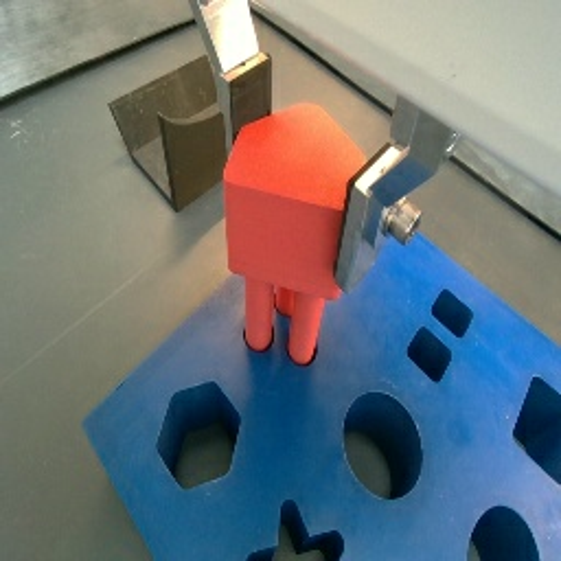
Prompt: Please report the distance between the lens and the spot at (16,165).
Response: Approx. 13.2 inches.

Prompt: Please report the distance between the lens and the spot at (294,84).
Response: Approx. 17.3 inches.

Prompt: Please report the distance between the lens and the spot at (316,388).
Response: Approx. 7.6 inches.

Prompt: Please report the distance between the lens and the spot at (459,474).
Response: Approx. 7.0 inches.

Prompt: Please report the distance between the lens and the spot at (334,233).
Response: Approx. 5.1 inches.

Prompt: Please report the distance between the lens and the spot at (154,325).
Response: Approx. 10.4 inches.

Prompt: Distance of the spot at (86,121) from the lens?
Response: Approx. 14.7 inches.

